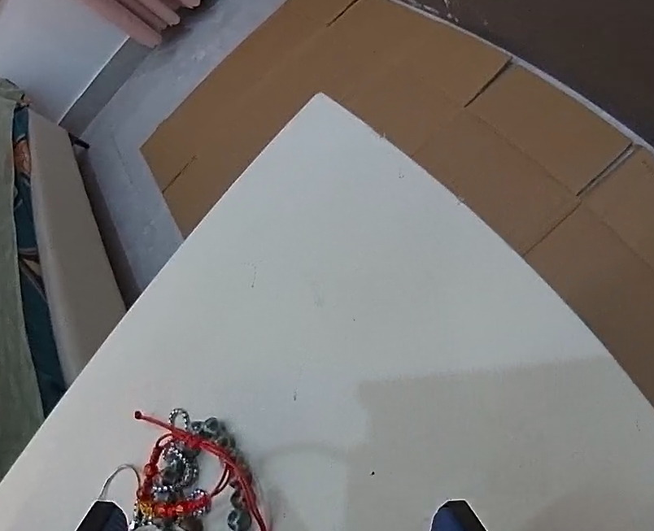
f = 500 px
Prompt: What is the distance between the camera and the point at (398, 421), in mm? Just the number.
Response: 177

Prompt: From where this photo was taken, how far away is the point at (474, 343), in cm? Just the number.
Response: 17.2

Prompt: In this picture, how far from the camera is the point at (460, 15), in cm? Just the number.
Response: 80.7

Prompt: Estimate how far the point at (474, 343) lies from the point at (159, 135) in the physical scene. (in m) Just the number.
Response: 1.247

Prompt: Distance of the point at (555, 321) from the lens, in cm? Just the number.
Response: 15.9

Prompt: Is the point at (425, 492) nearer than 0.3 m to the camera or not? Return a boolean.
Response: true

